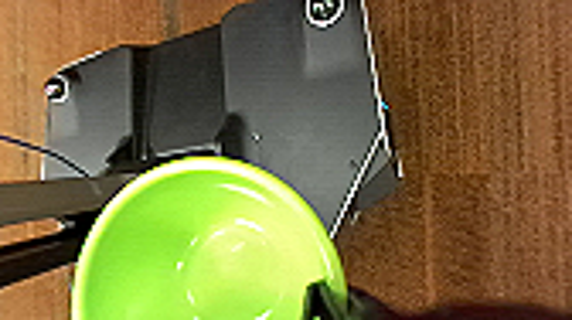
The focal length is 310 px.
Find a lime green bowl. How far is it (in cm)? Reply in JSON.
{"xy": [209, 246], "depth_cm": 17.0}
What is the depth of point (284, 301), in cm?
15.6
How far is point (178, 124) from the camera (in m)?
0.542
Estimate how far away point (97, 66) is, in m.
0.598
